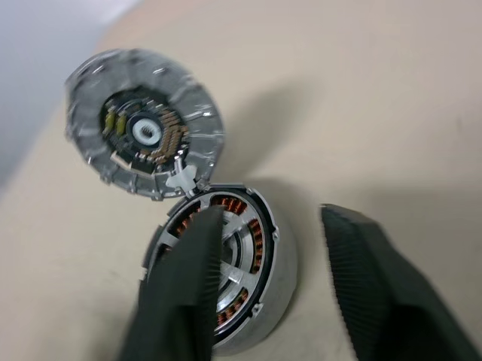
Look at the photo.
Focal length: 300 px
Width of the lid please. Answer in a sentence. The lid is roughly 8.7 centimeters across.
